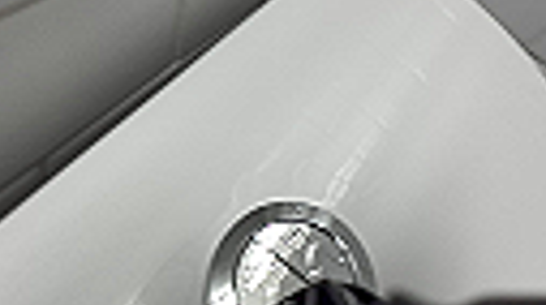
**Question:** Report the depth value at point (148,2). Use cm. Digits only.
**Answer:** 18.7

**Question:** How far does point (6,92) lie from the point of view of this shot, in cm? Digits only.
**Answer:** 15.4

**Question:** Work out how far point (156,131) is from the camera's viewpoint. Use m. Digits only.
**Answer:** 0.210

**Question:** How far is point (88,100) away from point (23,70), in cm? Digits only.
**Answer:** 5.2

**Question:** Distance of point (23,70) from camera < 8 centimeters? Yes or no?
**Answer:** No

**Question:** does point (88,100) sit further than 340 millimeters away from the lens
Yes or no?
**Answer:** No

